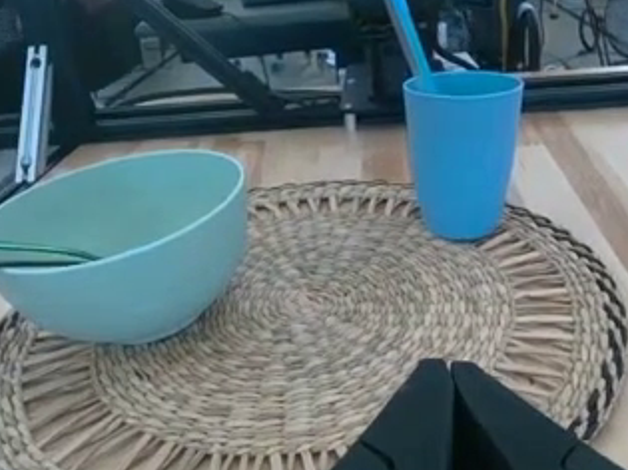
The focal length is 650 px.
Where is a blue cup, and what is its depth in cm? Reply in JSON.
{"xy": [461, 152], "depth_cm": 41.7}
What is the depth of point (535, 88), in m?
0.76
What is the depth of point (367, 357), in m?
0.35
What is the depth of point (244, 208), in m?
0.36
